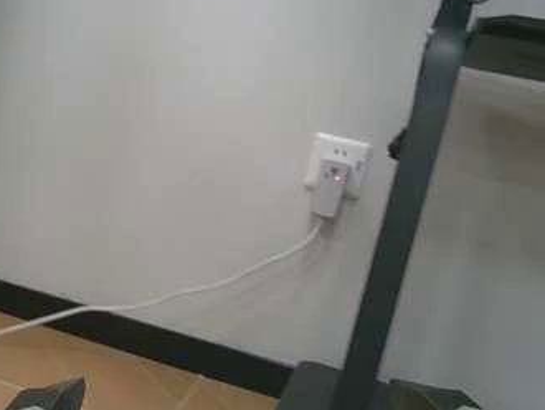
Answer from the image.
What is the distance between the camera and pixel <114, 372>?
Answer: Approximately 100.1 centimetres.
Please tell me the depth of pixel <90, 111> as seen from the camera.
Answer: About 107.1 centimetres from the camera.
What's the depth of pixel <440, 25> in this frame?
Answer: Pixel <440, 25> sits about 86.1 centimetres away.
